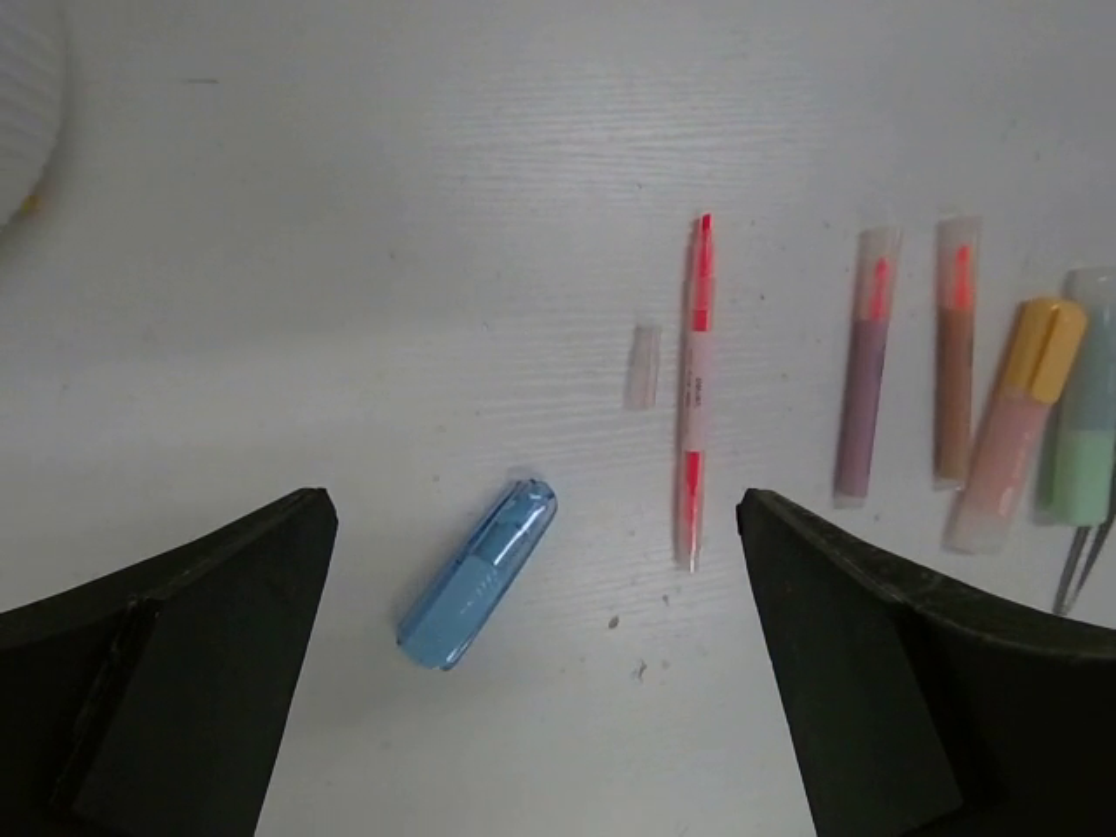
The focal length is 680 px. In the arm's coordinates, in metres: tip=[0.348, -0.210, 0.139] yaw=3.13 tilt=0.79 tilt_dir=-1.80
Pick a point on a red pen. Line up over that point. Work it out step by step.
Red pen: at (700, 313)
Where the gripper would land: (483, 433)
Gap right in the picture ≈ 0.085 m
Gap up in the picture ≈ 0.047 m
Picture right, in the arm's axes = (cos(yaw), sin(yaw)) = (cos(3.13), sin(3.13)) = (-1.000, 0.012)
Picture up, in the arm's axes = (-sin(yaw), cos(yaw)) = (-0.012, -1.000)
Move = gap right × picture right + gap up × picture up = 0.085 × (-1.000, 0.012) + 0.047 × (-0.012, -1.000) = (-0.086, -0.046) m
New position = tip + move = (0.348, -0.210) + (-0.086, -0.046) = (0.262, -0.256) m
Distance to move = √((-0.086)² + (-0.046)²) = 0.098 m
Already lined up (within 0.02 m)? 0.098 ≥ 0.02, so no
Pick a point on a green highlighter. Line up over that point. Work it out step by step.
Green highlighter: at (1087, 419)
Where the gripper would land: (483, 433)
Gap right in the picture ≈ 0.272 m
Gap up in the picture ≈ -0.001 m
Picture right, in the arm's axes = (cos(yaw), sin(yaw)) = (cos(3.13), sin(3.13)) = (-1.000, 0.012)
Picture up, in the arm's axes = (-sin(yaw), cos(yaw)) = (-0.012, -1.000)
Move = gap right × picture right + gap up × picture up = 0.272 × (-1.000, 0.012) + (-0.001) × (-0.012, -1.000) = (-0.272, 0.004) m
New position = tip + move = (0.348, -0.210) + (-0.272, 0.004) = (0.076, -0.206) m
Distance to move = √((-0.272)² + 0.004²) = 0.272 m
Already lined up (within 0.02 m)? 0.272 ≥ 0.02, so no
